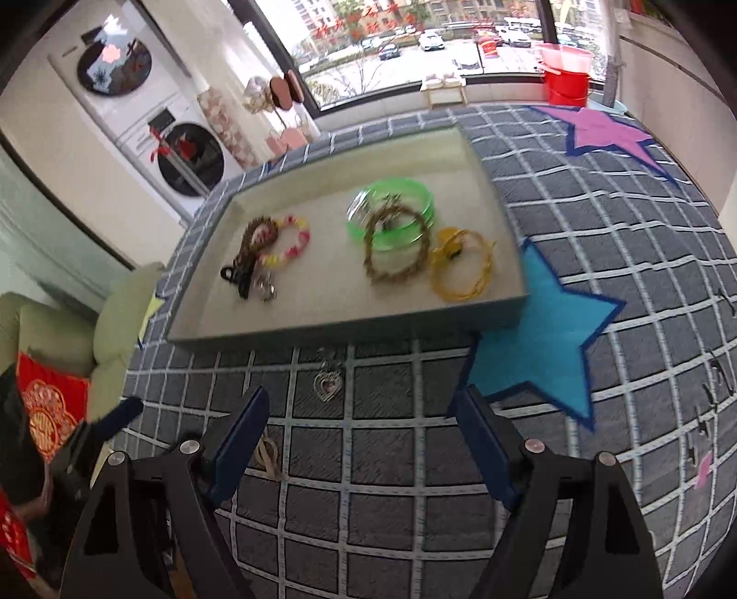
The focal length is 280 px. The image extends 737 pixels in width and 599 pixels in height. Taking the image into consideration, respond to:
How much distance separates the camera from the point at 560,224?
17.1cm

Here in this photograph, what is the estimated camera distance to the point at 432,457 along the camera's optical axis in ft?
0.446

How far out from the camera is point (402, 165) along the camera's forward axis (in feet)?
0.857

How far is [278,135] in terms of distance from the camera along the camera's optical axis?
1.541 m

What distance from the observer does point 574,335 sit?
0.135m

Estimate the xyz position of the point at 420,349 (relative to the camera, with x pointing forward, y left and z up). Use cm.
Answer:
(16.9, -3.6, -2.1)

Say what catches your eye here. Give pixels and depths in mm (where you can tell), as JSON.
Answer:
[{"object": "cloth", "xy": [599, 230]}, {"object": "yellow cord bracelet", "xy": [463, 267]}, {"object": "green bangle", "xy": [415, 189]}, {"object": "shallow tray", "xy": [322, 330], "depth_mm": 166}, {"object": "brown bead bracelet", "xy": [253, 240]}, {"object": "heart pendant", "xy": [328, 384], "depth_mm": 179}]

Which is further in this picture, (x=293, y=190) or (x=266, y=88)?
(x=266, y=88)

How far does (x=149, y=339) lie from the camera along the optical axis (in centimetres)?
30.3

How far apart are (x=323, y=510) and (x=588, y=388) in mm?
170

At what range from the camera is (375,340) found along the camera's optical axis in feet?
0.583

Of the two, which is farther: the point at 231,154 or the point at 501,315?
the point at 231,154

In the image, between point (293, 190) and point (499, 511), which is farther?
point (293, 190)

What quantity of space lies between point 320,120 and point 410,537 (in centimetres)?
220.8

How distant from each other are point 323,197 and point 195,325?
0.190m

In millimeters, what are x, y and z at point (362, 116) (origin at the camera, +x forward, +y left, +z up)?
(1630, -14, 1380)

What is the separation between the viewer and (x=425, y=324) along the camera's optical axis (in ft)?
0.500

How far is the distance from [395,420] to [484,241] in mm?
132
